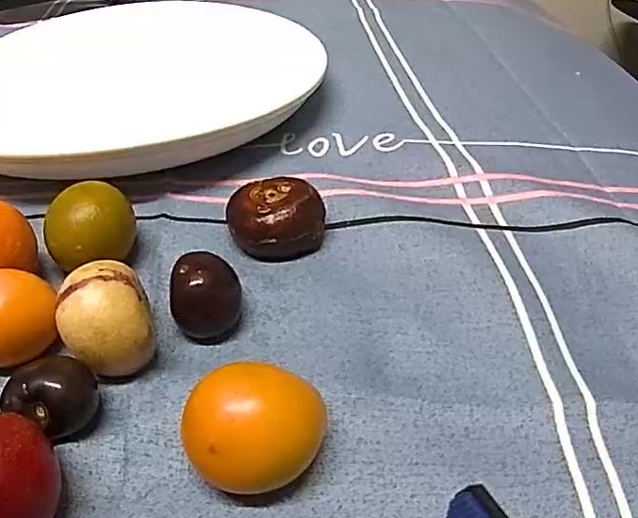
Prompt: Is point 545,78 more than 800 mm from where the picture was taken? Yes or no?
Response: no

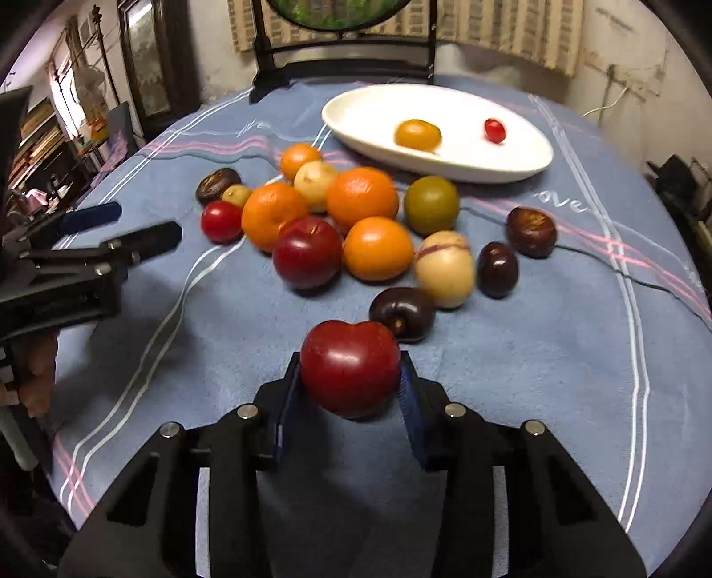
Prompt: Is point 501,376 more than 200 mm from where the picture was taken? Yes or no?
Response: no

